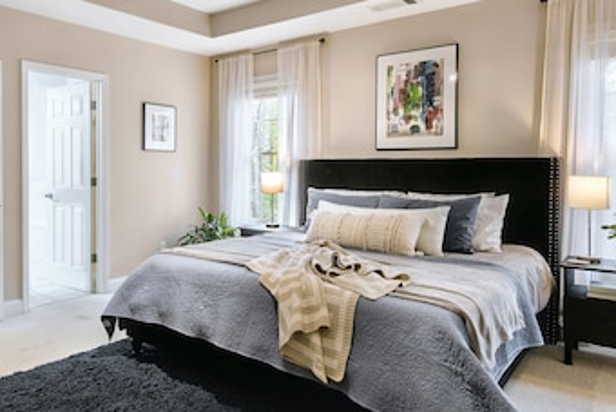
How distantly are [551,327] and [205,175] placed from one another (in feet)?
12.2

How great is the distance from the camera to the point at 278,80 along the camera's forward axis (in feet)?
17.1

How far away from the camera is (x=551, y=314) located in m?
3.84

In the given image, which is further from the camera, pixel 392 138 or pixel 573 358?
pixel 392 138

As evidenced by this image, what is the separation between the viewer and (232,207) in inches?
218

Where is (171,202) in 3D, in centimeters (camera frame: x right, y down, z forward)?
(-155, -4, 538)

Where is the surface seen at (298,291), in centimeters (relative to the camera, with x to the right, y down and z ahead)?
(-7, 40, 239)

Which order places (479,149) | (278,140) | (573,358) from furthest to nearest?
(278,140) > (479,149) > (573,358)

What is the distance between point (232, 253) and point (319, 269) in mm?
748

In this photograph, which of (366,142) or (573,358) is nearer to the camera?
(573,358)

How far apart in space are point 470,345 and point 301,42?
3686mm

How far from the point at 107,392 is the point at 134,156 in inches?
112

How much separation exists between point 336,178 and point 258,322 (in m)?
2.45

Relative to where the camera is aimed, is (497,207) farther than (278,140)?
No

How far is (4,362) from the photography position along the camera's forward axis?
2991 millimetres

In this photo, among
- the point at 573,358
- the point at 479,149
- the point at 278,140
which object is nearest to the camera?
the point at 573,358

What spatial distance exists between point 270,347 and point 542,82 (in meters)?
2.92

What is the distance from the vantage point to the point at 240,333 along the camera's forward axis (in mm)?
2542

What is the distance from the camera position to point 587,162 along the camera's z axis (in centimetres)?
380

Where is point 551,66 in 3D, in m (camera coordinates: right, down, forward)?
(1.73, -1.03, 3.89)

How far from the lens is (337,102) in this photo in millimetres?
4900

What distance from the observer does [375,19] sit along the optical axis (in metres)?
4.55

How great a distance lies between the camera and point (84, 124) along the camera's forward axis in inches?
182
